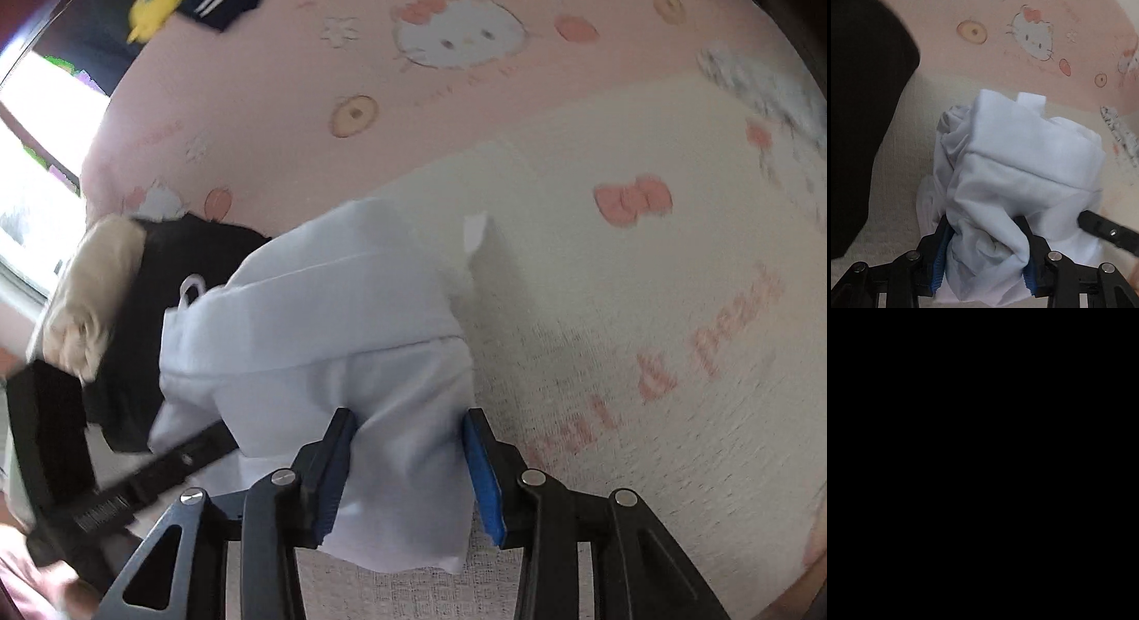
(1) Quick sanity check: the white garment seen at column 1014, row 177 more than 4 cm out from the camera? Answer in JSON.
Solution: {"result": true}
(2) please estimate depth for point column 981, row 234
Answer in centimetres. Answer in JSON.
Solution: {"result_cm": 8.9}
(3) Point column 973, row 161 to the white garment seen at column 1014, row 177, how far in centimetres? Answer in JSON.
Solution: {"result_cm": 2.4}
